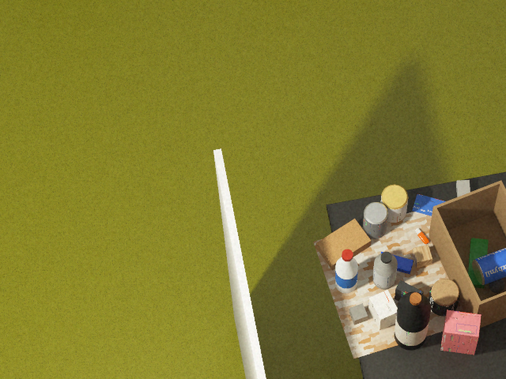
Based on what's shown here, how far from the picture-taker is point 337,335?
6183 mm

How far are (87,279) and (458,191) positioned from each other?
1459 millimetres

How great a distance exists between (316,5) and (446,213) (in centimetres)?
159.2

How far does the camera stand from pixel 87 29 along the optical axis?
21.737 ft

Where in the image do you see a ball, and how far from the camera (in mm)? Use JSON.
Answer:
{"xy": [496, 286], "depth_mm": 5262}

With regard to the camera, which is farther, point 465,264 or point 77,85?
point 77,85

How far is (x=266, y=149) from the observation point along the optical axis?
643.6 cm

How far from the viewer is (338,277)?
5.220 metres

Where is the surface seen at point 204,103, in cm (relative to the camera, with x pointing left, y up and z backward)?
(16.4, 28.9, -650.6)

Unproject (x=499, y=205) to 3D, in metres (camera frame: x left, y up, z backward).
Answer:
(-0.675, -0.044, -5.285)

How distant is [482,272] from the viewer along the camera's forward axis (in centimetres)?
521.6

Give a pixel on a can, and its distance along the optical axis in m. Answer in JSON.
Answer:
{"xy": [375, 220], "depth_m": 5.261}

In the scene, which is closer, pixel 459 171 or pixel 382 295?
pixel 382 295

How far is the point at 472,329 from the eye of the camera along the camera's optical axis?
5095 millimetres

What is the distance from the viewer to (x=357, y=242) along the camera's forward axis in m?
5.323

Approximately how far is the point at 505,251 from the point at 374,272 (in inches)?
14.21

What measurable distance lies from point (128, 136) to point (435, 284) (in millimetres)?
1610

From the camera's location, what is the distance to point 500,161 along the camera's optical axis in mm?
6394
